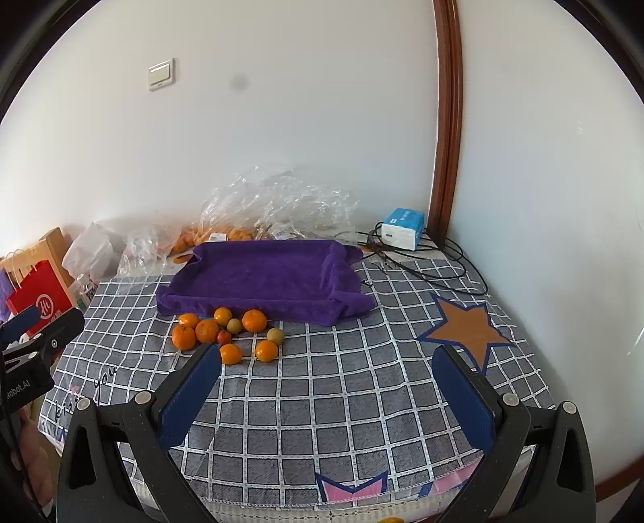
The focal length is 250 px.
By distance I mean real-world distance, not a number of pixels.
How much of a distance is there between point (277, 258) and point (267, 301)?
0.575ft

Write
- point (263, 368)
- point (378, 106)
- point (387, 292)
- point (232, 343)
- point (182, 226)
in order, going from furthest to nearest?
1. point (182, 226)
2. point (378, 106)
3. point (387, 292)
4. point (232, 343)
5. point (263, 368)

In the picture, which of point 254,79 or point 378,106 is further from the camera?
point 378,106

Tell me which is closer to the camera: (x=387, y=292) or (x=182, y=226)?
(x=387, y=292)

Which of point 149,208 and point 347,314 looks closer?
point 347,314

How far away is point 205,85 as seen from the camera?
45.7 cm

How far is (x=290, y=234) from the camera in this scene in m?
0.595

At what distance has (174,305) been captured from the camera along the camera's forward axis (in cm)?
39.8

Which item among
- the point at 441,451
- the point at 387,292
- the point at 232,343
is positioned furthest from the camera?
the point at 387,292

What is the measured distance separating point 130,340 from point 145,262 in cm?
23.0

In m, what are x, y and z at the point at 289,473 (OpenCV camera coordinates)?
(-0.042, 0.222, 0.210)

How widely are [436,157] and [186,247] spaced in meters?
0.765

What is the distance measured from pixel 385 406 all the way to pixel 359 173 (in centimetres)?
58.4

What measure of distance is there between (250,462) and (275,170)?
64.5cm

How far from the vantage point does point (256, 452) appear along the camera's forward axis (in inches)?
8.95

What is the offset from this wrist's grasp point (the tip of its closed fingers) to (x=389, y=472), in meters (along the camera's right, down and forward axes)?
(0.069, 0.185, 0.077)

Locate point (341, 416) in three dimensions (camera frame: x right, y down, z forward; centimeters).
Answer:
(1.8, 17.3, 26.9)

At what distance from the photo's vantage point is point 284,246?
557 mm

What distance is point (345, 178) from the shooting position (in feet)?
2.148

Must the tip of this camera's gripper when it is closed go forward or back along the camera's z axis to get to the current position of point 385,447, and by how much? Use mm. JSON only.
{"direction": "forward", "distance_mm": 103}

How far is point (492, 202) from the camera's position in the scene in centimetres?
47.7

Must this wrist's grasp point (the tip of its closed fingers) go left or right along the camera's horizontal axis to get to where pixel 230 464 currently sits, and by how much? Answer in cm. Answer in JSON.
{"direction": "left", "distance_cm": 11.2}

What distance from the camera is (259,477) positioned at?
201 mm

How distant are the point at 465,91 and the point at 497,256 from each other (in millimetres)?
455

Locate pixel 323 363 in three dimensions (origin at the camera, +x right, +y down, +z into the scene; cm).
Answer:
(-0.5, 12.7, 34.0)

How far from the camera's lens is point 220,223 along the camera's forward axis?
2.024 feet

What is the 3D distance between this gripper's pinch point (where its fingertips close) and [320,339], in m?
0.253
